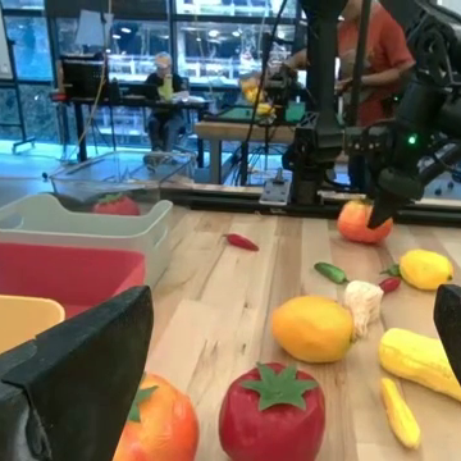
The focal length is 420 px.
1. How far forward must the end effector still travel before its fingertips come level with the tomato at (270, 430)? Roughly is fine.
Around 8 centimeters
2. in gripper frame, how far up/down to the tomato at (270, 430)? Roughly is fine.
Down: 13 centimeters
